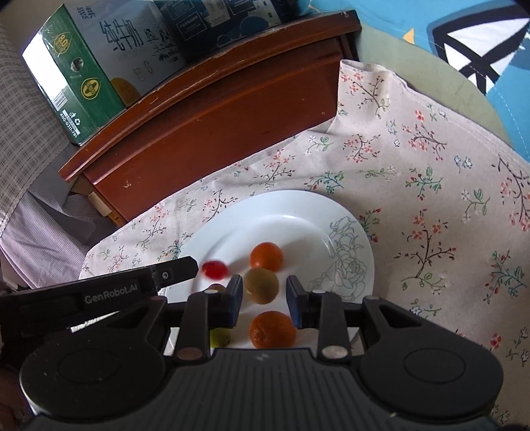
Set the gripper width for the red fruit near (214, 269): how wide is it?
0.9 in
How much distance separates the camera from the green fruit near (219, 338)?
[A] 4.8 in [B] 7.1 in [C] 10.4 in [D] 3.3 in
B
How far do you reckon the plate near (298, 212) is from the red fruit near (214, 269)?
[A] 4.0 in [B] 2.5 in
A
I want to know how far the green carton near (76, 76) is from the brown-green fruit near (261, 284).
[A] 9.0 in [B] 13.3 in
B
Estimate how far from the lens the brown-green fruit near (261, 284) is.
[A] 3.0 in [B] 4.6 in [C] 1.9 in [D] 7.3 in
D
